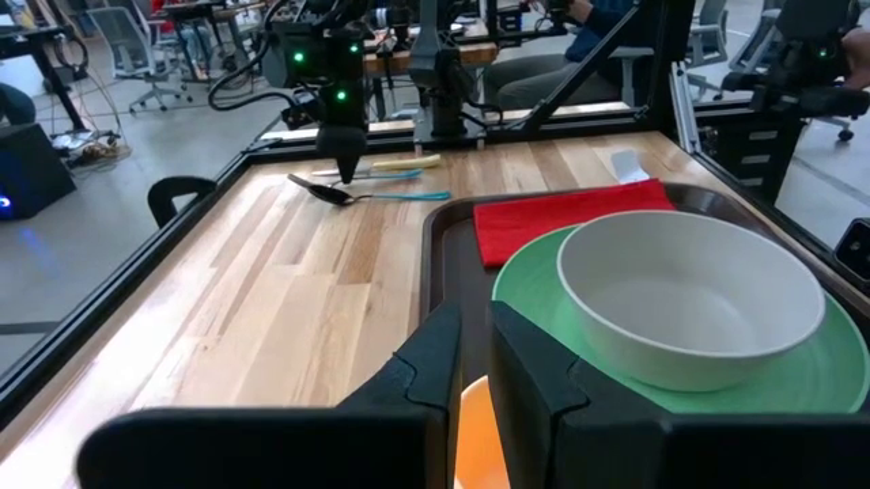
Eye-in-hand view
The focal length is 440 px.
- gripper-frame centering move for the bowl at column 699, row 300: 213 millimeters right, 115 millimeters down
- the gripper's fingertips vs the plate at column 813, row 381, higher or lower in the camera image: higher
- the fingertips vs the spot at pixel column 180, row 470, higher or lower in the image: higher
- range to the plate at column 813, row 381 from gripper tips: 324 millimeters
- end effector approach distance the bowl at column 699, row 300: 241 millimeters
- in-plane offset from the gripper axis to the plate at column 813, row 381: 250 millimeters right, 134 millimeters down
